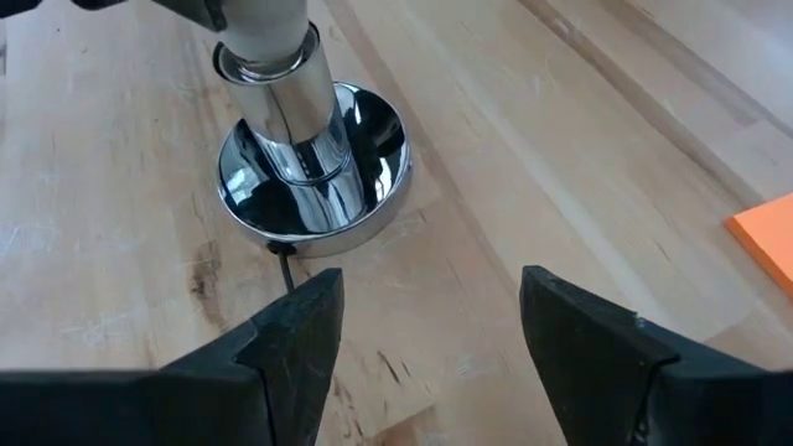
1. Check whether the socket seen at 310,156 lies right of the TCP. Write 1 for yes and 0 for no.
0
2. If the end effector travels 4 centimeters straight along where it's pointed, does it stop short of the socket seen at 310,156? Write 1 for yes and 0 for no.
1
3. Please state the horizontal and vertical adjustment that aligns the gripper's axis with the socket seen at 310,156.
left by 4.7 centimeters, up by 2.1 centimeters
